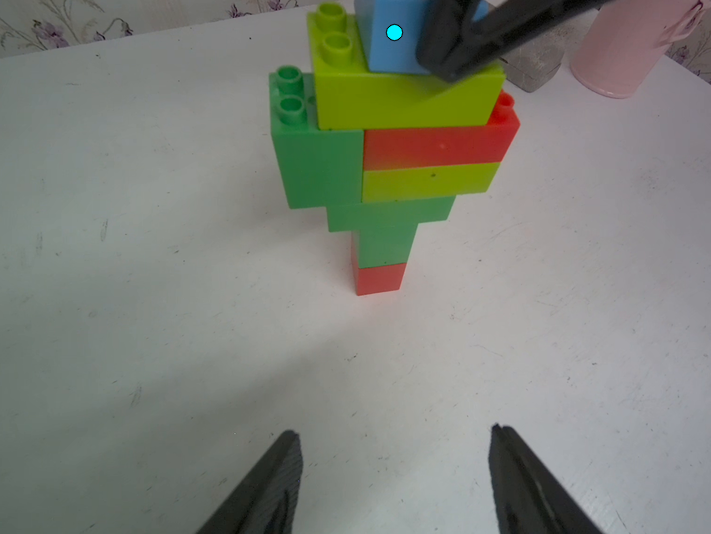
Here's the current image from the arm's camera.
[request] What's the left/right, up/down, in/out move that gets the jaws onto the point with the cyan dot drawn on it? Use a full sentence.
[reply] Seen from the gripper's frame, the fingertips reach the point with the cyan dot drawn on it by moving 0.1 in to the left, 4.0 in up and 1.3 in forward.
